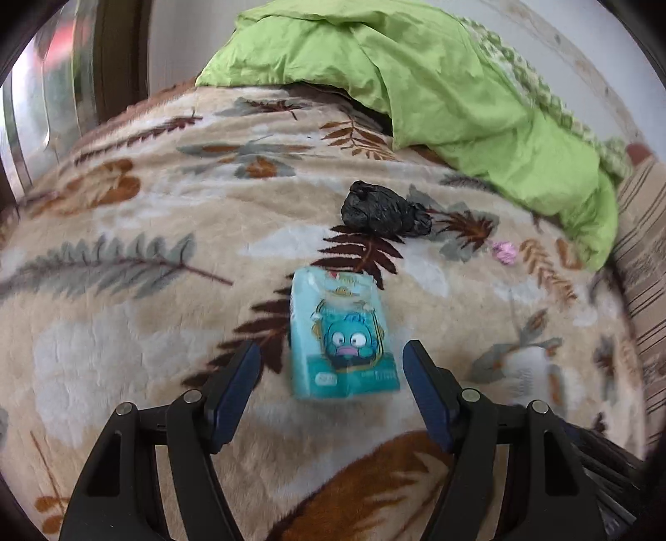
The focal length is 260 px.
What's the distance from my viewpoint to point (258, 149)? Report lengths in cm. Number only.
26.2

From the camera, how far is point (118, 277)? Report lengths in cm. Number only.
13.0

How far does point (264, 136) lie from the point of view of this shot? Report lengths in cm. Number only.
28.6

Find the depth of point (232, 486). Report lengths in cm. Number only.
8.4

